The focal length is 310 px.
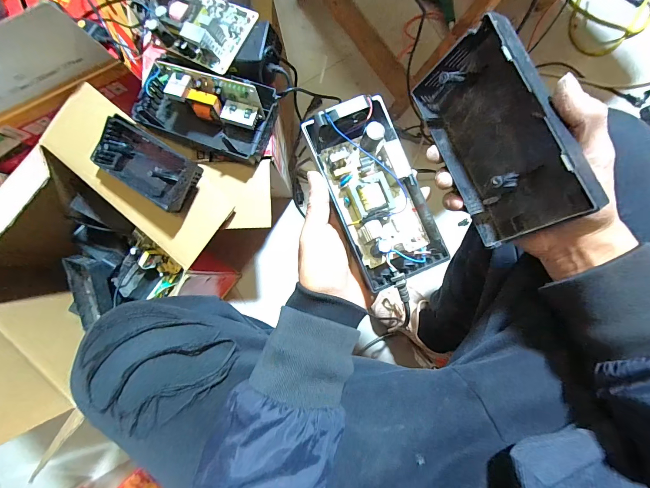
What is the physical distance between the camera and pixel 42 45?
0.50 meters

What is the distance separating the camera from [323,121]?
26.9cm

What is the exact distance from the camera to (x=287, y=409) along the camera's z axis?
245 mm

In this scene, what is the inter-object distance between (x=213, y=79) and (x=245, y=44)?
0.08 m

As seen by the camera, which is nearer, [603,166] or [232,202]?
[603,166]

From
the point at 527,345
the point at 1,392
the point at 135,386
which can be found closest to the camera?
the point at 135,386

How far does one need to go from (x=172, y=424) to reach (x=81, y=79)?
603 mm

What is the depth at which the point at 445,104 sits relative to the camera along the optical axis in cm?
29.9

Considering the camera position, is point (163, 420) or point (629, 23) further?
point (629, 23)

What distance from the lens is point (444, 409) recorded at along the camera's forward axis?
308 millimetres

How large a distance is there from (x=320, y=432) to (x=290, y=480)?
0.129 ft

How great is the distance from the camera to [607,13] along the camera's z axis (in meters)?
0.79

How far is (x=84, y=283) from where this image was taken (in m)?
0.65

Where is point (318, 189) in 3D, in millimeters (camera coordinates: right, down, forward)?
(-6, -50, 287)

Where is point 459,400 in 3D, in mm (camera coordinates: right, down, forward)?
(134, 155, 308)

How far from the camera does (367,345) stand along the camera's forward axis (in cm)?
76.1

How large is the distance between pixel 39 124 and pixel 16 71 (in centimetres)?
11.8

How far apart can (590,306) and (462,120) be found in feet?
0.63

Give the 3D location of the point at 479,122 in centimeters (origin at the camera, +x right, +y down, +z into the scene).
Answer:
(13.9, -10.9, 28.0)

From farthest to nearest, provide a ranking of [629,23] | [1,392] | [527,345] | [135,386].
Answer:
[629,23], [1,392], [527,345], [135,386]

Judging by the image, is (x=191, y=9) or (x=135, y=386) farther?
(x=191, y=9)

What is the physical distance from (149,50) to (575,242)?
0.69 metres

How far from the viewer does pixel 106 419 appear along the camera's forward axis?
26.0 cm
